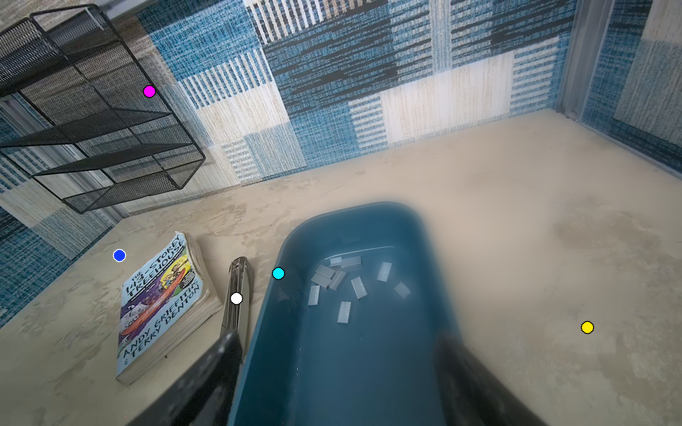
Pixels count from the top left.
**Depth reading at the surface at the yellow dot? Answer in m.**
0.199 meters

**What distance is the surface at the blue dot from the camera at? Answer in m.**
0.552 meters

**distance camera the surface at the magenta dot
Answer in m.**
0.548 meters

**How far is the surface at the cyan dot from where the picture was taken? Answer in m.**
0.262 meters

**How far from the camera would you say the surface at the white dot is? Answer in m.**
0.306 meters

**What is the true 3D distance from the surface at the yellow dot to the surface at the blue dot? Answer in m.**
0.793 meters

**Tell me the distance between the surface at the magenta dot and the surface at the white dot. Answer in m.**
0.527 meters

